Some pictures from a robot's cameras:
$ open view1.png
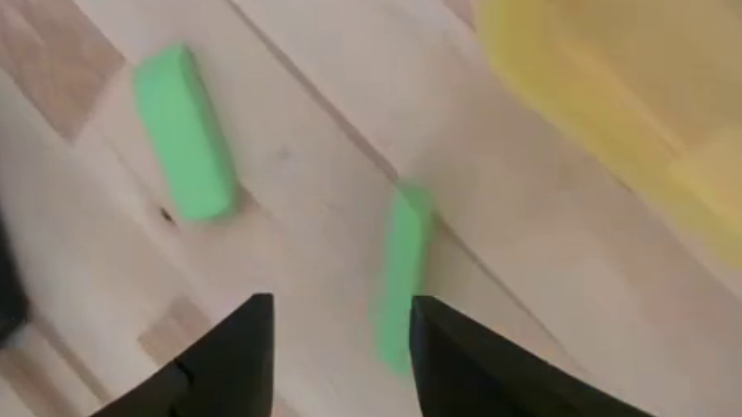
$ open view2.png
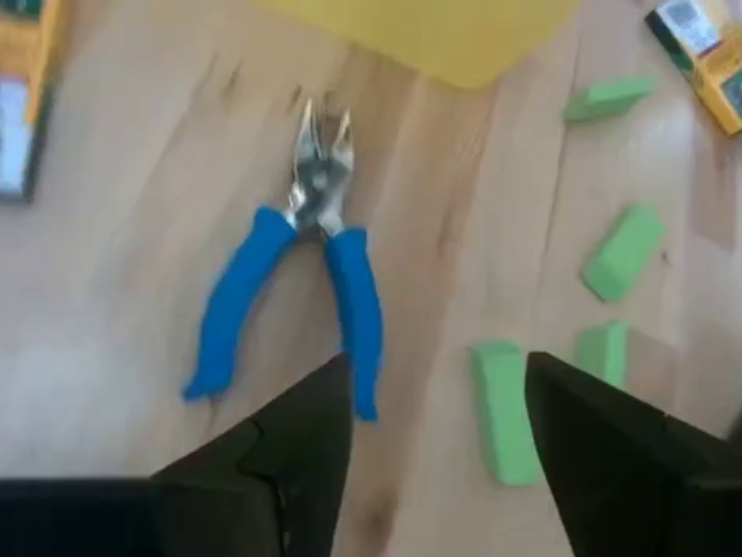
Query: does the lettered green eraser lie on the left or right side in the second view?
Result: Right
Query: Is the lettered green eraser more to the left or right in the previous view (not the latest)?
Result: Left
